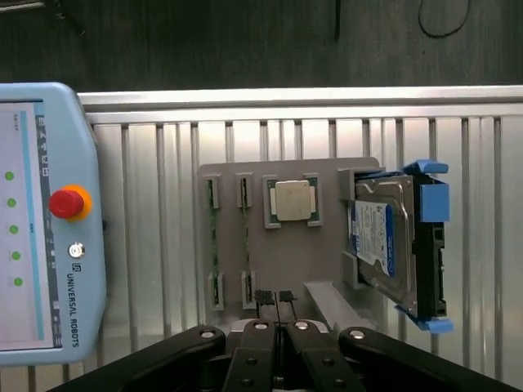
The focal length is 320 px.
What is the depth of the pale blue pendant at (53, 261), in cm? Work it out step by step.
Physical span ≈ 29.4 cm
Endpoints: (53, 82), (53, 363)
Span in the image = 363 − 82 = 281 px
Depth = focal length × physical span ÷ span in the image = 320 × 29.4 ÷ 281 = 33.5 cm
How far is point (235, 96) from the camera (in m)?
0.370
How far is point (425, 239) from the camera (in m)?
0.223
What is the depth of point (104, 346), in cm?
37.2
